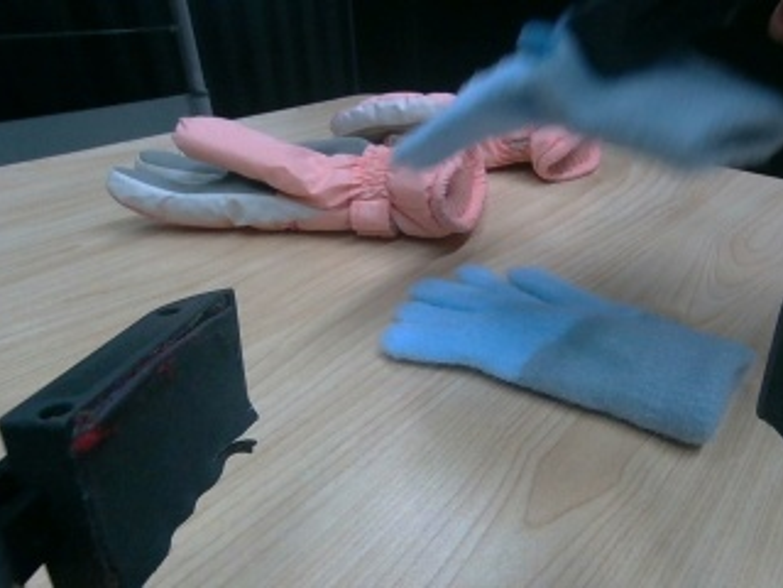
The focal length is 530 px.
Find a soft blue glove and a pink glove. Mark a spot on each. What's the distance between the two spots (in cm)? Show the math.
Soft blue glove: at (681, 111), depth ≈ 15.4 cm
Pink glove: at (382, 202), depth ≈ 27.9 cm
Offset in the image plane ≈ 10.3 cm
Depth offset = 27.9 - 15.4 = 12.5 cm
Distance = √(offset in the image plane² + depth offset²) = √(10.3² + 12.5²) = 16.2 cm
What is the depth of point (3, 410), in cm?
18.0
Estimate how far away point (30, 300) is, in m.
0.240
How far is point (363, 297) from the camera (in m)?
0.244
